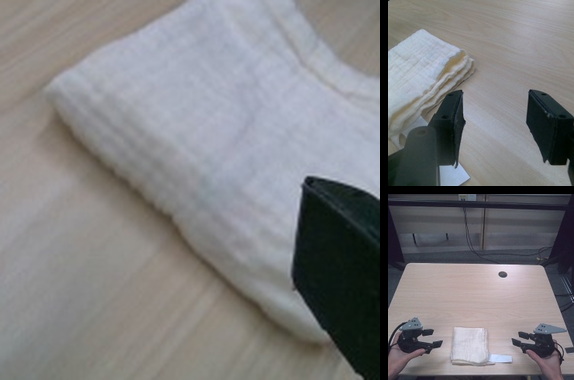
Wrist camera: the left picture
Estimate the camera's range to point 154,273. Reply in plain English. From the viewpoint of this photo, point 154,273 is 18.3 cm away.
Distance of the cloth @ 264,140 from the lens? Reply in plain English. The photo places the cloth @ 264,140 at a depth of 21.8 cm.
Checking: how far is point 1,340 from my camera right now? Reply in plain English. In camera coordinates, point 1,340 has a depth of 15.0 cm.
camera to point 97,234 distance pls
Reply in plain English. The estimated depth of point 97,234 from the camera is 18.2 cm.
Which one is deeper in the image, point 275,191 or point 145,337? Reply in plain English. Measured from the camera, the farther of point 145,337 and point 275,191 is point 275,191.
Tell me how far into the scene point 374,309 sits, measured from the camera. Reply in plain English. Measured from the camera, point 374,309 is 8.3 cm away.
I want to know how far point 232,282 is from the camera. Reply in plain English. Measured from the camera, point 232,282 is 19.0 cm away.
